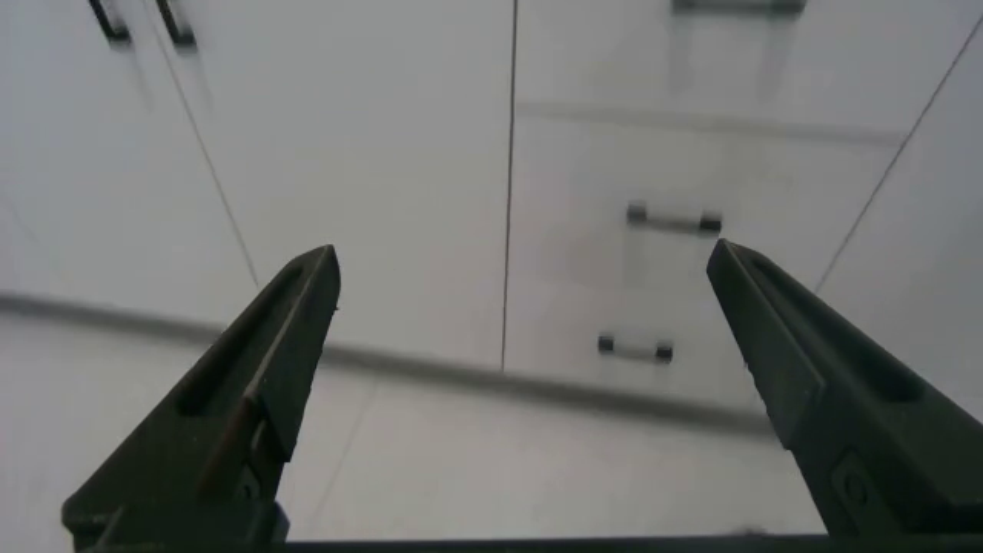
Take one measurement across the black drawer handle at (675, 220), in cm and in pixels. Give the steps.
Physical span ~ 10.2 cm
Edge pixels: (626, 214), (721, 226)
Span in the image = sqrt((721 - 626)**2 + (226 - 214)**2) = 96 px
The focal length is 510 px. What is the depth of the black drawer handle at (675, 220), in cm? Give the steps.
Distance from the camera = focal length * physical span / span in the image = 510 * 10.2 / 96 = 54.2 cm
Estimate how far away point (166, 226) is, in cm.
70.2
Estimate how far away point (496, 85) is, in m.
0.487
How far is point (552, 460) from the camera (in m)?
0.790
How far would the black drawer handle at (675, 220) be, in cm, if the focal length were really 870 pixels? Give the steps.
Distance from the camera = focal length * physical span / span in the image = 870 * 10.2 / 96 = 92.4 cm
